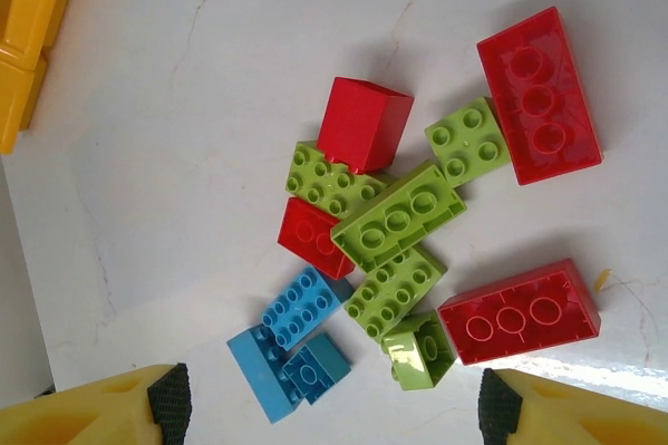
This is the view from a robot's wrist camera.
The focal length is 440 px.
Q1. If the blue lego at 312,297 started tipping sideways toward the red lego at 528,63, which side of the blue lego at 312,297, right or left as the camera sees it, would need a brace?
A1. right

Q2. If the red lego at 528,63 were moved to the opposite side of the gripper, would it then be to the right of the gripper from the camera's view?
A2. no

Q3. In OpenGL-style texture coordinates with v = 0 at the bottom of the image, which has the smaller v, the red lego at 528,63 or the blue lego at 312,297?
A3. the blue lego

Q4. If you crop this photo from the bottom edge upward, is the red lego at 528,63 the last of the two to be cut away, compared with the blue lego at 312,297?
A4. yes

